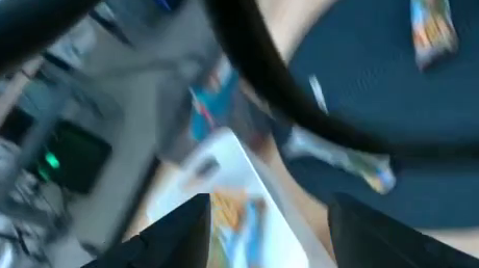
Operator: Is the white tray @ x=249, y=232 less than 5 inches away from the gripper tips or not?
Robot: Nope
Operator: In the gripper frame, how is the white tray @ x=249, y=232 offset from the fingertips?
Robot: Left: 0.1 inches, down: 5.4 inches, forward: 7.7 inches
